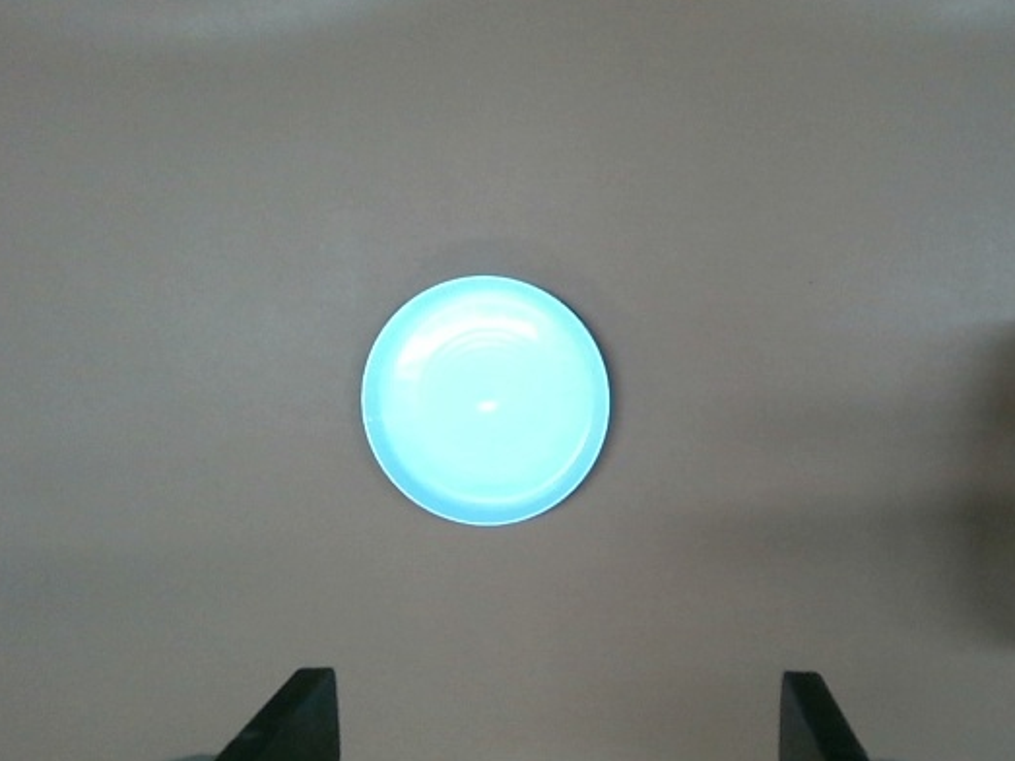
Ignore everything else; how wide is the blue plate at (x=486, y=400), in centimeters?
18.7cm

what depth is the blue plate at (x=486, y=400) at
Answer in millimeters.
570mm

